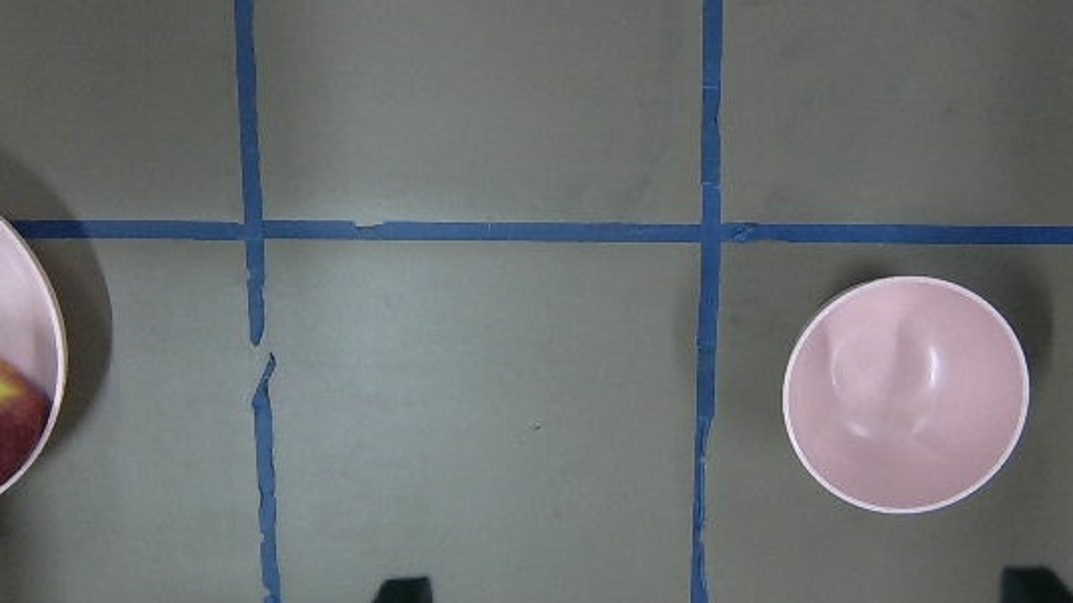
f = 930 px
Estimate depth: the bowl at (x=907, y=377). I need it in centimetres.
50.4
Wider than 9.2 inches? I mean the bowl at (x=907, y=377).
No.
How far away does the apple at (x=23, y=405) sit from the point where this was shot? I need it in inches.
19.5
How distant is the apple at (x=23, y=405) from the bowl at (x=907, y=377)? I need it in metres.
0.476
